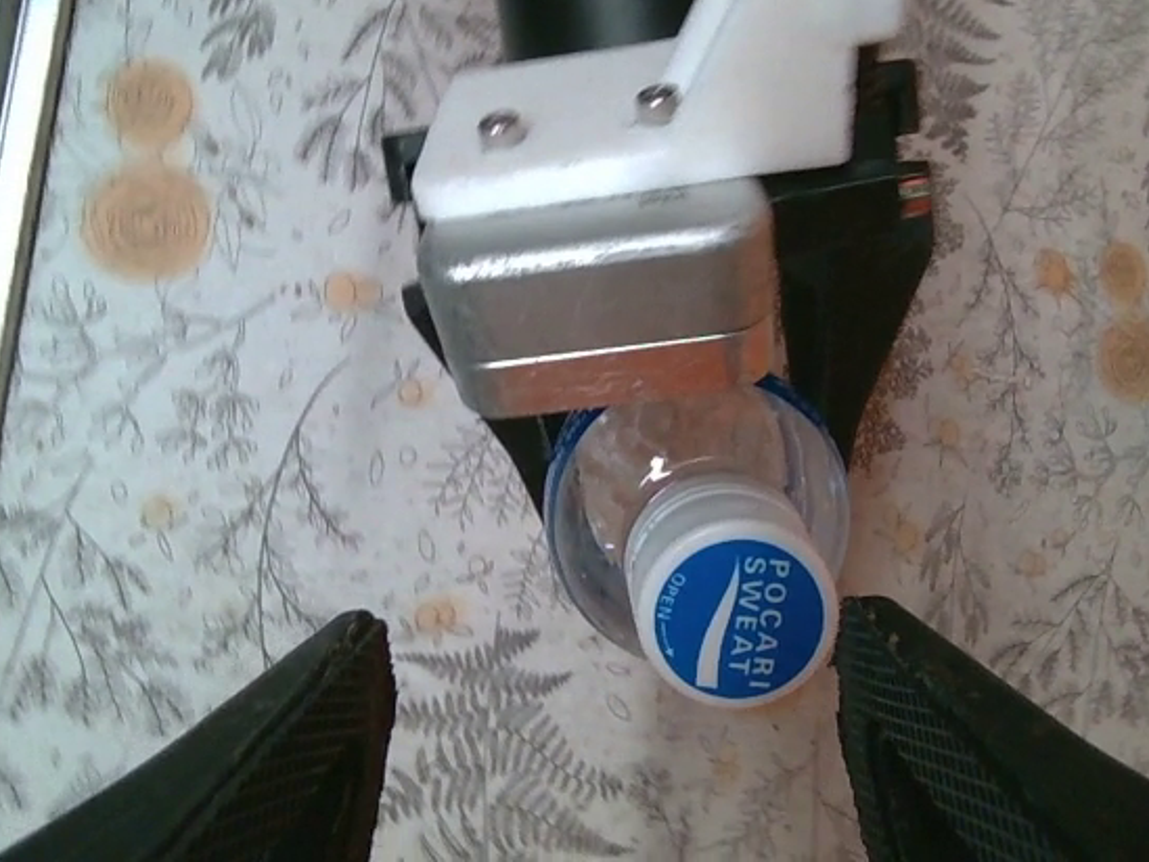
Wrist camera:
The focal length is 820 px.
I need the width of the blue label seen at x=744, y=609. -> It measures about 2.4cm.
How far is the white bottle seen at x=695, y=511 to the blue label seen at x=744, y=609? -> Just about 1.5cm.
